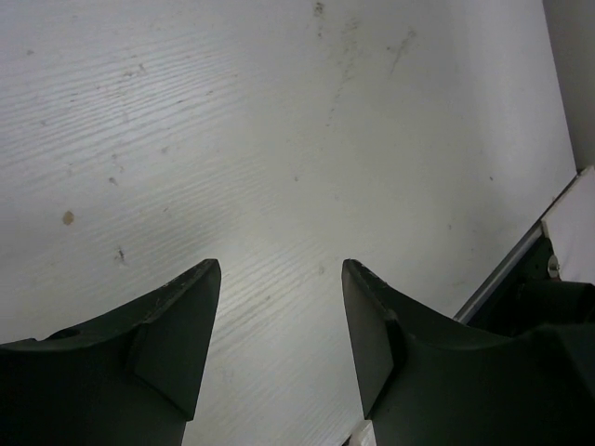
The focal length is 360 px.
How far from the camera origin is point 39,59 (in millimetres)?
151

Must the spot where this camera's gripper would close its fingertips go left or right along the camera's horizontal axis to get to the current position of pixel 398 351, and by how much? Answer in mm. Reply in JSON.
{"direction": "right", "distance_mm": 26}

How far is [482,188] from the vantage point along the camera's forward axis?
35.3 centimetres

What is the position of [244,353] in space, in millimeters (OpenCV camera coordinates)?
(-26, 71, 204)

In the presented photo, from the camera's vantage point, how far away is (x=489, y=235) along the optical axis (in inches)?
14.10

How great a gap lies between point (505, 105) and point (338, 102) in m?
0.243

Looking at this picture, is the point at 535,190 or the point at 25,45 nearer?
the point at 25,45

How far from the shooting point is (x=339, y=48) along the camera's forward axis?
24.8 cm

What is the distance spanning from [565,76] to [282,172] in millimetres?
500

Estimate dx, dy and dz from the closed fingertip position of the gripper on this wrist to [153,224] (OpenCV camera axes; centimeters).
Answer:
(-6.2, -1.8, 2.7)

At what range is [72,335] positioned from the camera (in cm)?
7.3

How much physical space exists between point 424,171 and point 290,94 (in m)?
0.140

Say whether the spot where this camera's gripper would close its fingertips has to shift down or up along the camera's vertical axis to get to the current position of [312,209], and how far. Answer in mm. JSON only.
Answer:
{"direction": "up", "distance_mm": 29}

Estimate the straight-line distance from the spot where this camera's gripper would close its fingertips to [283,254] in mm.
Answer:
70

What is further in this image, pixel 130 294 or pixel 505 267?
pixel 505 267

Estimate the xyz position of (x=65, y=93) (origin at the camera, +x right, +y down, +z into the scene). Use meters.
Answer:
(-0.098, -0.059, 0.156)

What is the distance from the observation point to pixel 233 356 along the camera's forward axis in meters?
0.200

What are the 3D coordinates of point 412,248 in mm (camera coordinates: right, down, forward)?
(97, 16, 290)

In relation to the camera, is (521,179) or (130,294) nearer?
(130,294)

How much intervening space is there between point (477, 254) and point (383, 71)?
0.637 ft

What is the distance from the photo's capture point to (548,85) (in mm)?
448

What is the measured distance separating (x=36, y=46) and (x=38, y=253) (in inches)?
3.40

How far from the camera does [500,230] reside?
0.371 m

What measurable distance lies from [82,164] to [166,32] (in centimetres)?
8.0

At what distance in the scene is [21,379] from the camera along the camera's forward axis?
0.048 m

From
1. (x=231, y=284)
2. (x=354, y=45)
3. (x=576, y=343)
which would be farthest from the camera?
(x=354, y=45)

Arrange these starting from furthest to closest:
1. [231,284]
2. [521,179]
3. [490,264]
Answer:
[521,179] > [490,264] > [231,284]
